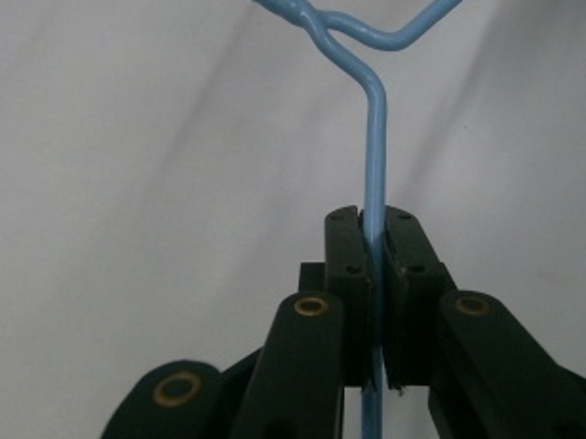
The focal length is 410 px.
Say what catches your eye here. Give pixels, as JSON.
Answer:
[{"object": "wire", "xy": [373, 170]}]

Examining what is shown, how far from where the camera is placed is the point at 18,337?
0.470 feet

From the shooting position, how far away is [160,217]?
0.144 meters

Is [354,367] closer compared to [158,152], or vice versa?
[354,367]

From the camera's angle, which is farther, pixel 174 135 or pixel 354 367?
pixel 174 135

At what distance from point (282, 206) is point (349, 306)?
0.065m

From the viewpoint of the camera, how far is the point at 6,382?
14.0cm

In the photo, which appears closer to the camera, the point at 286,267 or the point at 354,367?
the point at 354,367

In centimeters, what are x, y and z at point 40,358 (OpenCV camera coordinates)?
(-8.2, 4.5, 14.0)

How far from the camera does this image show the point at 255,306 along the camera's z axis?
131 mm

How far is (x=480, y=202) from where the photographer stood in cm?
12.5

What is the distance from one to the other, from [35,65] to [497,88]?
17.6 cm

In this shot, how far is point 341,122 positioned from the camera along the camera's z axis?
0.141 metres

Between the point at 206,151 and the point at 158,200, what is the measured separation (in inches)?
0.93

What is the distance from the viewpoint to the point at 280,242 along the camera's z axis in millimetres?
134

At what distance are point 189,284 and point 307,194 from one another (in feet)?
0.158

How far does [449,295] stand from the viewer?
7.3cm

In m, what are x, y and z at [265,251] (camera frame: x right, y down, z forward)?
(-0.009, 0.010, 0.134)
